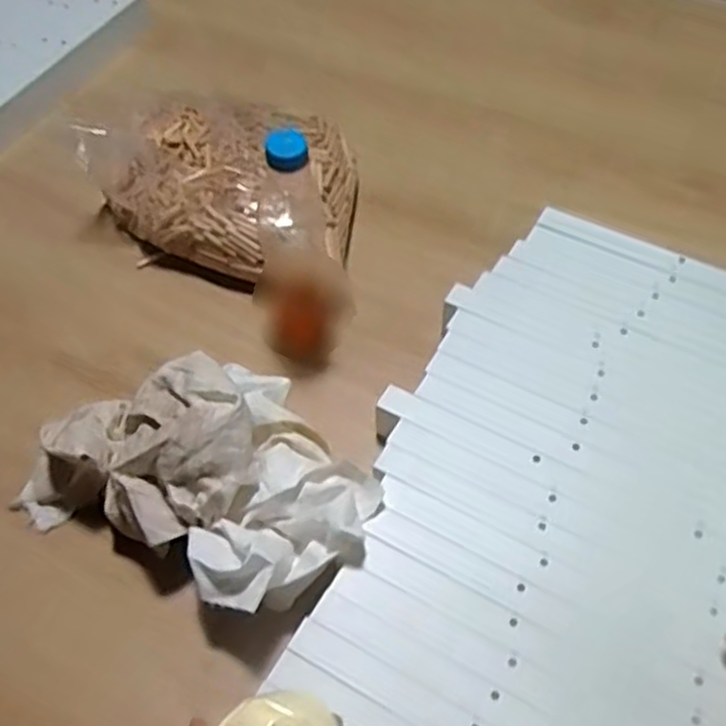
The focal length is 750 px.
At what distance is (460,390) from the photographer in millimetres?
640

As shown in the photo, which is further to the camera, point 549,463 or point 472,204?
point 472,204

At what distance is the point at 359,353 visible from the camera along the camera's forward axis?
747mm

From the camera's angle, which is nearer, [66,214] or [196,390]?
[196,390]

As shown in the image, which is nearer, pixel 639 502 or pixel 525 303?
pixel 639 502

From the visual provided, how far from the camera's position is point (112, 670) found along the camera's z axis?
54.5 cm

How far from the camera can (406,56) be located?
3.133ft

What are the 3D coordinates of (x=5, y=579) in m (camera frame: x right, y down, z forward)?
(-0.289, 0.176, 0.590)

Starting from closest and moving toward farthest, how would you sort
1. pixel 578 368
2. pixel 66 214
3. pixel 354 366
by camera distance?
1. pixel 578 368
2. pixel 354 366
3. pixel 66 214

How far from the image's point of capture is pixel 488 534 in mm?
563

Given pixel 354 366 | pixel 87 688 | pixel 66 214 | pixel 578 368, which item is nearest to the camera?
pixel 87 688

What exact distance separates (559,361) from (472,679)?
11.09 inches

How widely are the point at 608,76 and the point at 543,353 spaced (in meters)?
0.474

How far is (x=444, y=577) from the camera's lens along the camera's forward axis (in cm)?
54.3

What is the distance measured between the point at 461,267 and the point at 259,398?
1.025 feet

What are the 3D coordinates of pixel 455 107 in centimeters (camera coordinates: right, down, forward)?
(10.8, -29.6, 91.4)

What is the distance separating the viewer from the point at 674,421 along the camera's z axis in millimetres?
609

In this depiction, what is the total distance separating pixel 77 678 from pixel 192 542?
5.20 inches

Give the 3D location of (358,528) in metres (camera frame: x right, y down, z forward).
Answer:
(-0.004, 0.121, 0.536)

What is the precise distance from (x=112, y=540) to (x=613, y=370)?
1.457 feet

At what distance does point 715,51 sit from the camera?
97.4 centimetres

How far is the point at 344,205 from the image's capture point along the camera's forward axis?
778 millimetres

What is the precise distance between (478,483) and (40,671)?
36.0 cm
